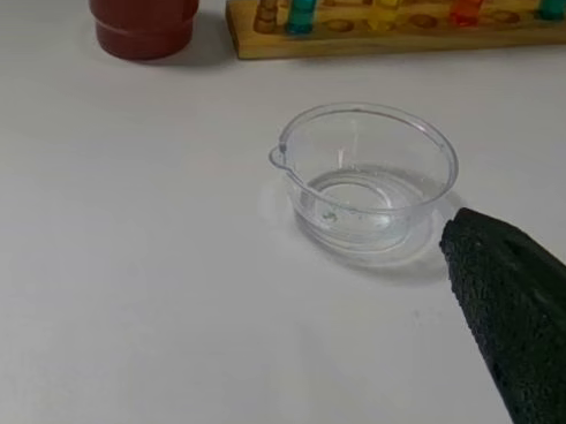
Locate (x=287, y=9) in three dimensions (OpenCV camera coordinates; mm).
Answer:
(1, -142, 550)

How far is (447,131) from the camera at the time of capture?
48.6 centimetres

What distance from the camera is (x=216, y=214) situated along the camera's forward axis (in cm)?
40.9

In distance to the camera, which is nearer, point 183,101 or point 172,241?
point 172,241

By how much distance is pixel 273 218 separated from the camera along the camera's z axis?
0.413 meters

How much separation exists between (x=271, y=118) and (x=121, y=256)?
0.482ft

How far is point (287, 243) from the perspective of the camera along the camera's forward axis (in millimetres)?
399

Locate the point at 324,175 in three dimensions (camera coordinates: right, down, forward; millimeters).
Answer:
(21, -20, 440)

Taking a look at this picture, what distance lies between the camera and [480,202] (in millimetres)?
441

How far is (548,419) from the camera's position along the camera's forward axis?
105 mm

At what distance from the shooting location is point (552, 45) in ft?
1.879

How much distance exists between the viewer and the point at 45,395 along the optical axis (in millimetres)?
311

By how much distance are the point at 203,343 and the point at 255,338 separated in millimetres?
24

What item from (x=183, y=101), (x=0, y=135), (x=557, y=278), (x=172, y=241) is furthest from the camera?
(x=183, y=101)

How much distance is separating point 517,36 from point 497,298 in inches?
18.89

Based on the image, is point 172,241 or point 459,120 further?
point 459,120

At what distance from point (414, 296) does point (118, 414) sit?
156 millimetres

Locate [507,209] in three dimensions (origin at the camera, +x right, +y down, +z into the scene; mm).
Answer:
(116, -1, 438)

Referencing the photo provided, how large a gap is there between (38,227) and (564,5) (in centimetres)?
39.3

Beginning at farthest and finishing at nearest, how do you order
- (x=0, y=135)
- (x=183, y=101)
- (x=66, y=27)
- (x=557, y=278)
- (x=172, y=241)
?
(x=66, y=27), (x=183, y=101), (x=0, y=135), (x=172, y=241), (x=557, y=278)

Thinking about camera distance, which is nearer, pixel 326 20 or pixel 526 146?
pixel 526 146

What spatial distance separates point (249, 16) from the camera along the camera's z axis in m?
0.546

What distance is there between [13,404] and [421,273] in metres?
0.210
